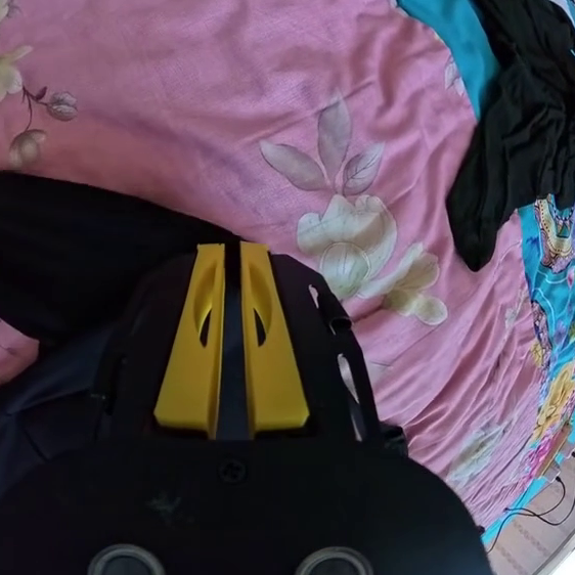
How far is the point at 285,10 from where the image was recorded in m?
0.176

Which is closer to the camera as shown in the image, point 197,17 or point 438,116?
point 197,17

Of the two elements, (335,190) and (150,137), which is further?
(335,190)

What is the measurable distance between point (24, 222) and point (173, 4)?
8.69 inches

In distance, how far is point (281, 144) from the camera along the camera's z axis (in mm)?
207

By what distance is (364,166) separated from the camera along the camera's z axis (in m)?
0.229

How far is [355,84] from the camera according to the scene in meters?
0.209

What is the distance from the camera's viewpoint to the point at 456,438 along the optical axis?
364 mm

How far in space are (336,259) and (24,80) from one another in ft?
1.051

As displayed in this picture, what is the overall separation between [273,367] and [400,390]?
27.0cm

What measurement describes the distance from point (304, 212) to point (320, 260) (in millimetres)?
42

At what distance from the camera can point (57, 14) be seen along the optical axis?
12.1 centimetres

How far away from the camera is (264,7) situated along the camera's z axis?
170mm

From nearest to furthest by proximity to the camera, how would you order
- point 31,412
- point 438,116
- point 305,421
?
point 305,421
point 31,412
point 438,116

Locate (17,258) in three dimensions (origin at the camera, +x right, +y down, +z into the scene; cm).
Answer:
(-20.7, -1.5, 15.8)

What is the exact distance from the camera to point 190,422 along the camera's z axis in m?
0.060

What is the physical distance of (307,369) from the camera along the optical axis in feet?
0.247

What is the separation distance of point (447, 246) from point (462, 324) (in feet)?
0.309

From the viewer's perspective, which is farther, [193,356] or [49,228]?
[49,228]

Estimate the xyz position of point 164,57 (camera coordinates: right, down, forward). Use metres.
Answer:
(-0.089, -0.177, 0.162)

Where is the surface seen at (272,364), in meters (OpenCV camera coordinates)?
(-0.003, 0.020, 0.075)

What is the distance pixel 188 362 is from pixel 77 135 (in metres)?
0.210

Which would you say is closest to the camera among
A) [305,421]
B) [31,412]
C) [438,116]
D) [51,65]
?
[305,421]
